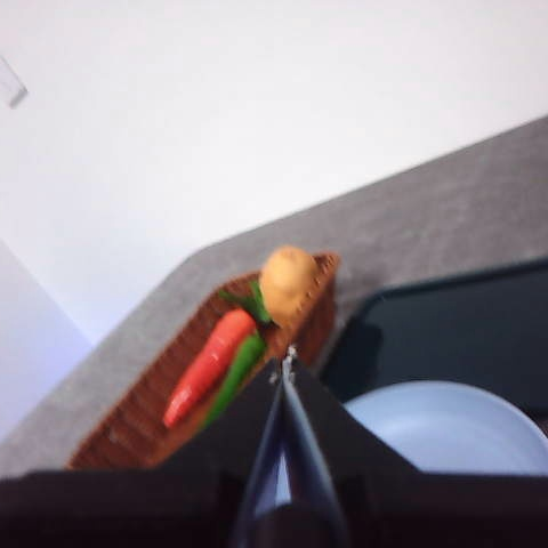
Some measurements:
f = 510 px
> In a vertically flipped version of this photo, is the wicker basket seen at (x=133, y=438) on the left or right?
Left.
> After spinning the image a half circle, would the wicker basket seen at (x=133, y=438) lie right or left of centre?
Right.
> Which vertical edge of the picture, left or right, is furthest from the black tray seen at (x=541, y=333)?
Left.
